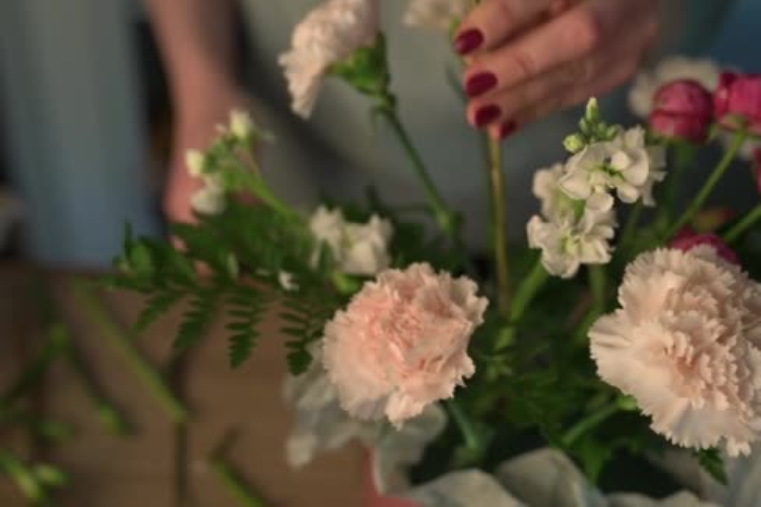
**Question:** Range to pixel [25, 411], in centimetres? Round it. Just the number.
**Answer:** 78

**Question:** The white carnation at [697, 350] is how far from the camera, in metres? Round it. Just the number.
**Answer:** 0.51

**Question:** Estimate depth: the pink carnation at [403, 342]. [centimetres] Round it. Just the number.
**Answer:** 52

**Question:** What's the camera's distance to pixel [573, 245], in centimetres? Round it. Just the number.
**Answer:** 54

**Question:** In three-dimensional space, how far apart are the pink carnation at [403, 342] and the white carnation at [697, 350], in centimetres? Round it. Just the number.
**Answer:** 10

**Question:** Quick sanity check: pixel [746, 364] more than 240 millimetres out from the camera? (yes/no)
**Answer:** yes

